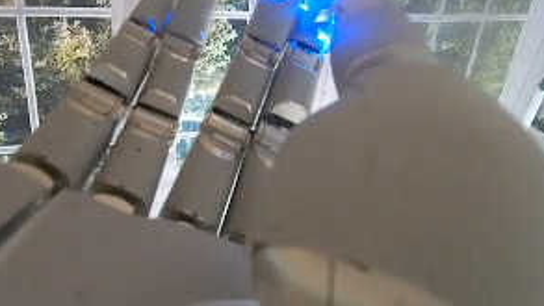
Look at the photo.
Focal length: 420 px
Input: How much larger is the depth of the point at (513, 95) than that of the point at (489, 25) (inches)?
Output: 6.2 inches
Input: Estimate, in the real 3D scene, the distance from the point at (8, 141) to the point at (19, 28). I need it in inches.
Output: 6.7 inches
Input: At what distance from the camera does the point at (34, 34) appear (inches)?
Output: 21.3 inches
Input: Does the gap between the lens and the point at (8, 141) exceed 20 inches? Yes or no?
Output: Yes
